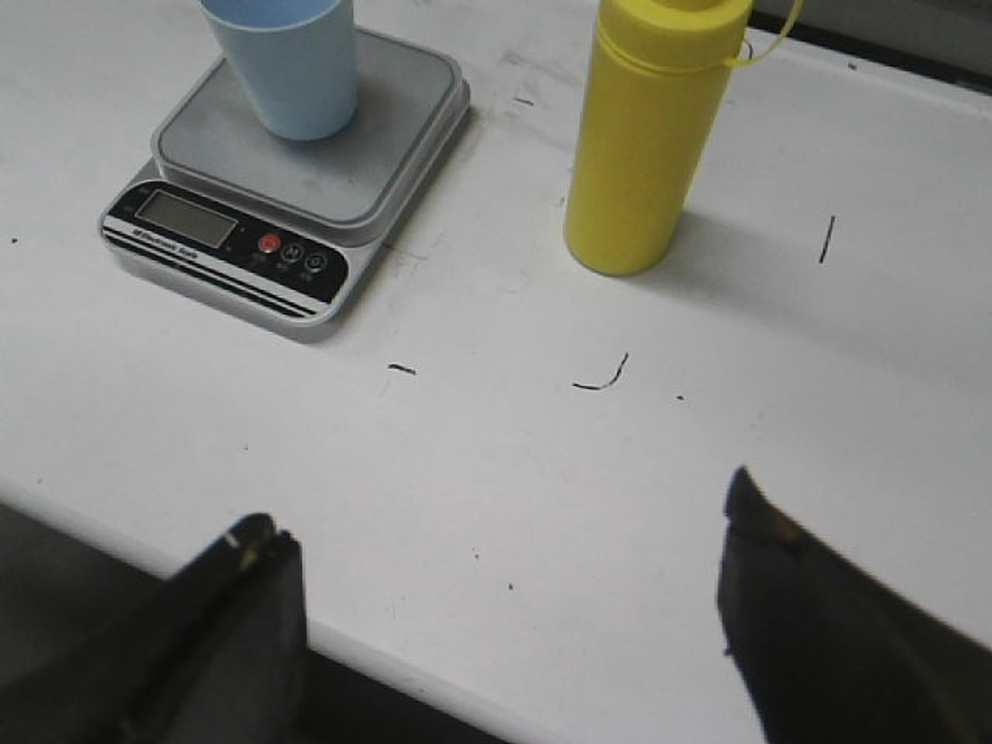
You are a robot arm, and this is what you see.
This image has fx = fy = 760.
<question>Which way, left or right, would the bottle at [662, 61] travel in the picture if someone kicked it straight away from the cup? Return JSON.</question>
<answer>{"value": "right"}</answer>
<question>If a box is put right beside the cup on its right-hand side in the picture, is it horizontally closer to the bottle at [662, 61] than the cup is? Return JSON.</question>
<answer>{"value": "yes"}</answer>
